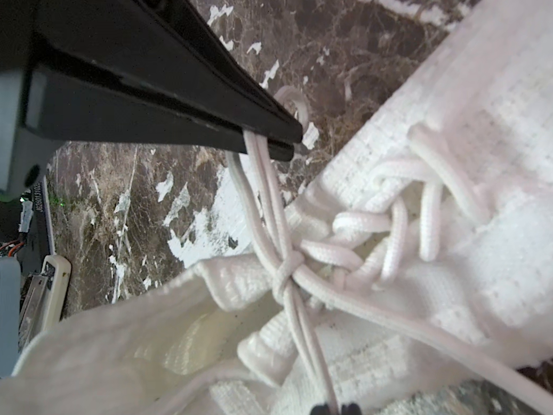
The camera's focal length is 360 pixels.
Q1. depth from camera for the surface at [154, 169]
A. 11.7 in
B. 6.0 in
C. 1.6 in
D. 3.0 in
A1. A.

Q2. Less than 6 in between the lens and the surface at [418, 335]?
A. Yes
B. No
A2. A.

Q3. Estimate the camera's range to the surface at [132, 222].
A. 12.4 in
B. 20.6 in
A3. A.

